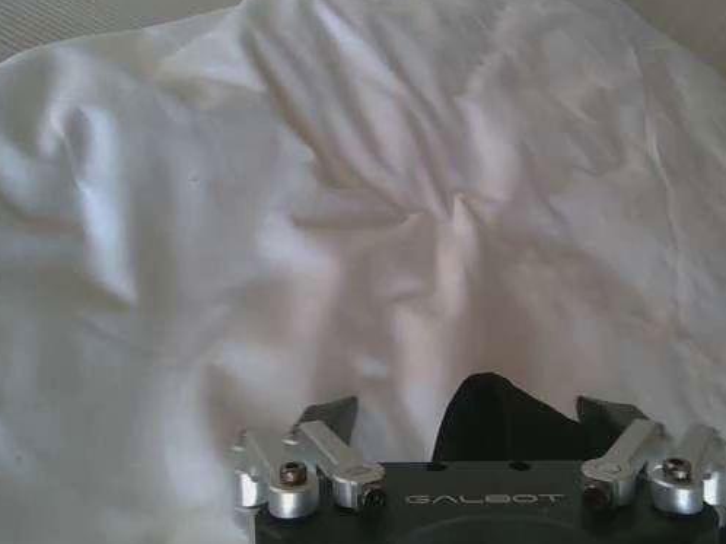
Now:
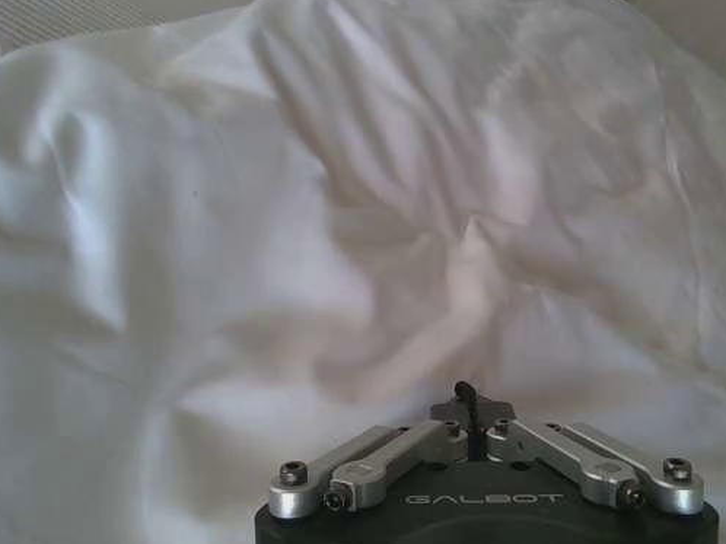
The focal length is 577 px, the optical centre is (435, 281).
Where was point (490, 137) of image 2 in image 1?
[473, 123]
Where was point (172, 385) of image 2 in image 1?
[184, 350]
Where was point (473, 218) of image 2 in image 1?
[458, 196]
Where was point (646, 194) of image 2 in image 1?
[626, 173]
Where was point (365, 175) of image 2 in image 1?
[354, 161]
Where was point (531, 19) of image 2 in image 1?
[511, 11]
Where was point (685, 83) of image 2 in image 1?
[665, 68]
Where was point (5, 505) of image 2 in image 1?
[43, 451]
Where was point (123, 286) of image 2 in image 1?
[134, 262]
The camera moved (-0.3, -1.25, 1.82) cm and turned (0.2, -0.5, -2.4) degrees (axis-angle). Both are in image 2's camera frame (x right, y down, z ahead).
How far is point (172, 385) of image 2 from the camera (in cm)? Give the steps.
Same point in image 1: (184, 350)
Lens distortion: small
With the camera's turn undone = (184, 350) rotated by (-0.2, 0.5, 2.4) degrees = (187, 341)
Disparity in y = 341 - 385 = -44 px
Pixels from centre = 341 - 281 = 60 px
Depth = (focal length * move down - pixels from centre * move ahead) / disparity = (577 * (-1.25) - 60 * 1.82) / (-44) = (-721.25 - 109.2) / (-44) = -830.45 / (-44) = 18.9 cm
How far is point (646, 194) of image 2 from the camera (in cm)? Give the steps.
Same point in image 1: (626, 173)
Lens distortion: small
With the camera's turn undone = (626, 173) rotated by (-0.2, 0.5, 2.4) degrees = (636, 183)
Disparity in y = 183 - 194 = -11 px
Pixels from centre = 183 - 281 = -98 px
Depth = (focal length * move down - pixels from centre * move ahead) / disparity = (577 * (-1.25) - (-98) * 1.82) / (-11) = (-721.25 - (-178.36)) / (-11) = -542.89 / (-11) = 49.4 cm
